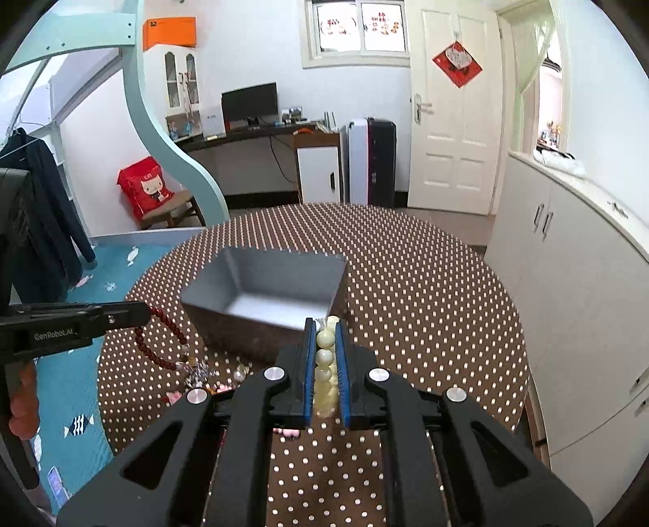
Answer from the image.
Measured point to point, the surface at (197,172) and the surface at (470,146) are 206.3 cm apart.
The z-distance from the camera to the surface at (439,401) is 6.6 cm.
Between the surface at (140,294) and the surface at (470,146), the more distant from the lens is the surface at (470,146).
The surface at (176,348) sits 24.1 cm from the camera.
